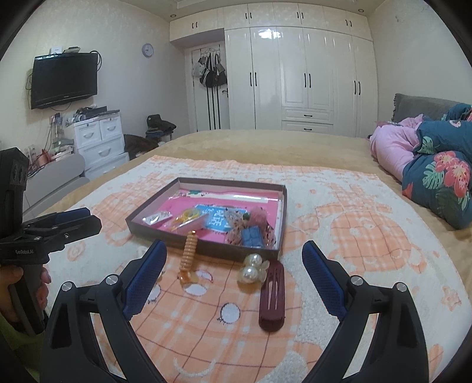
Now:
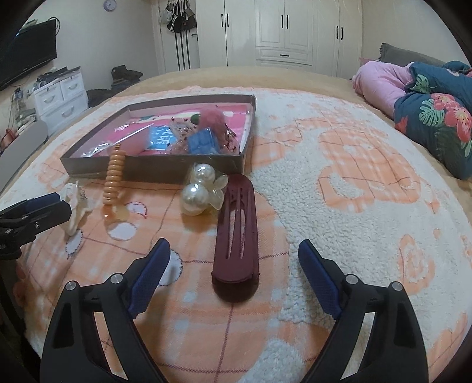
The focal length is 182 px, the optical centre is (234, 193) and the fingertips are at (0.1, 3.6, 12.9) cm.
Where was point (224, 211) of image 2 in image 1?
[266, 282]
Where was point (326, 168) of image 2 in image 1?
[332, 251]
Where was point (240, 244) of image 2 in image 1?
[275, 301]
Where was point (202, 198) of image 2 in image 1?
[254, 275]
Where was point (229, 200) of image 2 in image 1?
[268, 275]
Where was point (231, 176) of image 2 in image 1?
[271, 261]
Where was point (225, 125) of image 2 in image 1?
[266, 222]
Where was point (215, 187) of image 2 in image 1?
[262, 268]
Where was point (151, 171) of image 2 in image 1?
[214, 251]
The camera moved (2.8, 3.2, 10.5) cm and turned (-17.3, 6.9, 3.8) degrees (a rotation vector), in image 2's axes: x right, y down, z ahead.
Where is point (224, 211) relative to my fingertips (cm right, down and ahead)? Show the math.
In image 1: (266, 282)
Lens distortion: too large to triangulate
Depth ≈ 14.7 cm
Right of the camera = (x − centre x) × depth / focal length = (224 − 234) × 14.7 / 182 = -0.8 cm
Down from the camera = (y − centre y) × depth / focal length = (211 − 193) × 14.7 / 182 = 1.5 cm
Offset = (right, down, depth) − fingertips = (-0.8, 1.5, 14.7) − (0.1, 3.6, 12.9) = (-0.9, -2.1, 1.8) cm
Between the fingers? no
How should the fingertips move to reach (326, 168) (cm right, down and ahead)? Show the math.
In image 1: (332, 251)
Lens distortion: too large to triangulate
Depth ≈ 19.5 cm
Right of the camera ≈ 10.9 cm
Down from the camera ≈ -3.0 cm
Offset = (right, down, depth) − fingertips = (10.9, -3.0, 19.5) − (0.1, 3.6, 12.9) = (10.8, -6.6, 6.6) cm
Between the fingers? no
